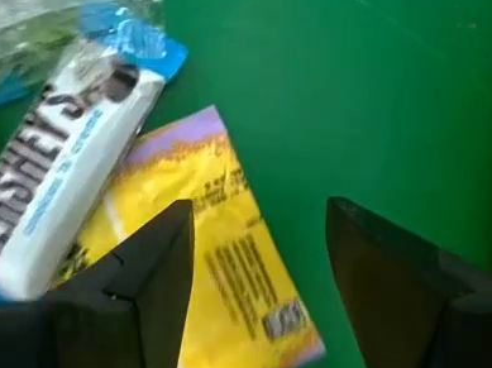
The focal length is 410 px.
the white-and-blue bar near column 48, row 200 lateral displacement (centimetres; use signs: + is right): -5.6
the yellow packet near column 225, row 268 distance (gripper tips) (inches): 0.8
